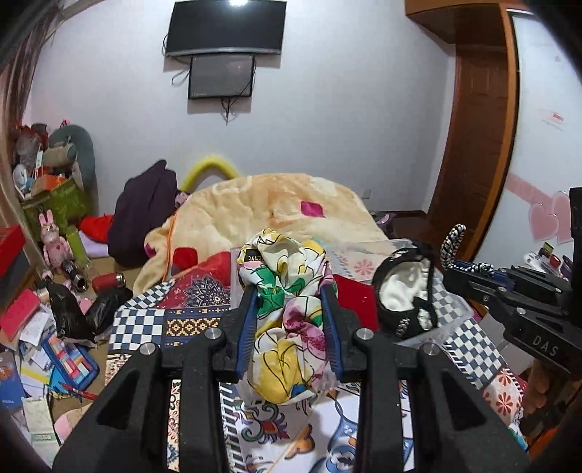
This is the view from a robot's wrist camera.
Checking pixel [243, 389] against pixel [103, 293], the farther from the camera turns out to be pixel [103, 293].
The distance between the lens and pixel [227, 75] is 1.05 m.
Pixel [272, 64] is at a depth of 1.15 m.
